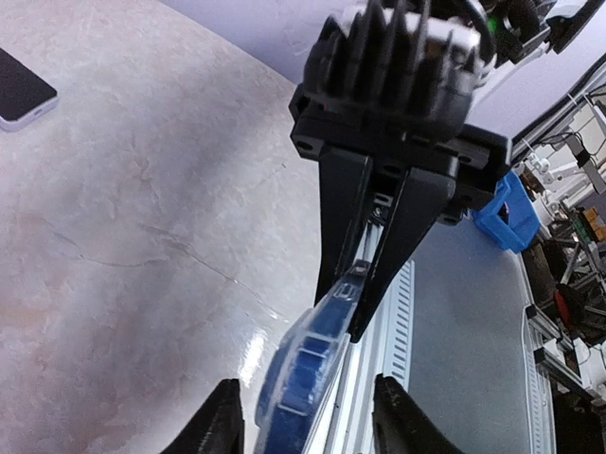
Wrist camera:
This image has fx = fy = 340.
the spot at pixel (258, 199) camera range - 35.9cm
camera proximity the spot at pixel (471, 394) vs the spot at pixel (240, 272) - the spot at pixel (240, 272)
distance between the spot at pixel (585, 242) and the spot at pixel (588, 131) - 334.1cm
